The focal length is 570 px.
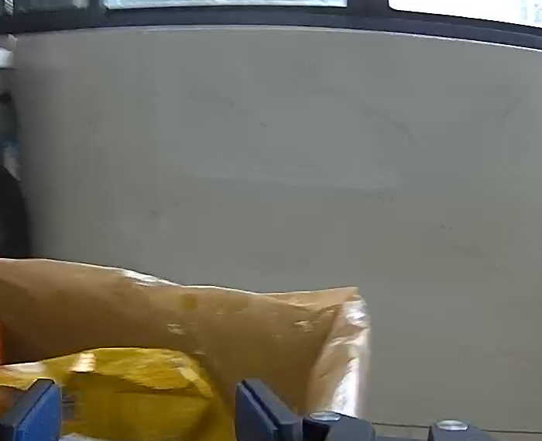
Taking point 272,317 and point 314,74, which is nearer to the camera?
point 272,317

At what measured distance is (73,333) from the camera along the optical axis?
0.334m

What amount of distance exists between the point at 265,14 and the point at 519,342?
3.467 feet

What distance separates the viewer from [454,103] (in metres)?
1.298

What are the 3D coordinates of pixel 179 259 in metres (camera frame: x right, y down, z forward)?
(-0.229, 0.097, 1.435)

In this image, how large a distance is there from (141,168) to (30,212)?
33.4cm

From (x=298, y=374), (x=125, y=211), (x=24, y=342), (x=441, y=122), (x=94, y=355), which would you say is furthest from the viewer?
(x=125, y=211)

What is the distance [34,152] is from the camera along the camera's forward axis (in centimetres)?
142.1

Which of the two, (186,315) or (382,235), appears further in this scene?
(382,235)

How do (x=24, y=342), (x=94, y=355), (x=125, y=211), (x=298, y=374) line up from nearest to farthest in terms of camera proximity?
(x=94, y=355), (x=298, y=374), (x=24, y=342), (x=125, y=211)

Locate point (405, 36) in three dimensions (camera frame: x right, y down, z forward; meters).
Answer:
(0.326, -0.424, 1.283)

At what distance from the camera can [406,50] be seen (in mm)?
1289

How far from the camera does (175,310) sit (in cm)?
32.1

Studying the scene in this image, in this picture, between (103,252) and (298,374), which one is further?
(103,252)

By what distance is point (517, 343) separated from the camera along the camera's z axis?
1389 mm

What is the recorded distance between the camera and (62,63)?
137.4cm

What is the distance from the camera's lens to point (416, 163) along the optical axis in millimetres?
1334

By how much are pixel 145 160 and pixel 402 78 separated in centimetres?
65.1

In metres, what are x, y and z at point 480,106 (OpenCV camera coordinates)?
(0.504, -0.266, 1.292)

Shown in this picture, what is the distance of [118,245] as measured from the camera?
144.2cm

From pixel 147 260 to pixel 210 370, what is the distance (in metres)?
1.166

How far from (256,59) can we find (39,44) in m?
0.571

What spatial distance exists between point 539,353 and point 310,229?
0.701 m
